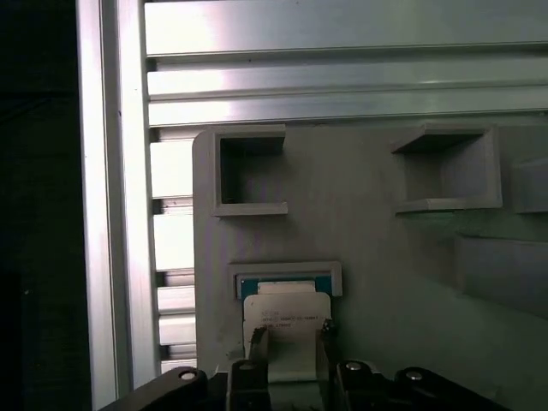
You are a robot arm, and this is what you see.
**Question:** Quick one: depth of the tray at pixel <368, 247>?
**Answer:** 18.3 cm

**Question:** More than 9.4 cm between the camera and the cpu at pixel <286, 313>?
**Answer:** Yes

**Question:** Let me check the distance from point <318, 53> to the cpu at pixel <286, 313>.
**Answer:** 14.4 cm

**Question:** What's the camera's distance to point <380, 291>?
**Answer:** 18.3 cm

**Question:** Please report the distance between the lens and point <68, 226>.
**Answer:** 100.2 cm

**Question:** Camera-to-point <176, 116> range?
**Answer:** 18.9 cm

**Question:** Which one is more distant from the lens: point <346, 397> or point <294, 236>?
**Answer:** Point <294, 236>

**Question:** how far away is point <318, 53> from the camera in this shot
**Answer:** 19.3 cm

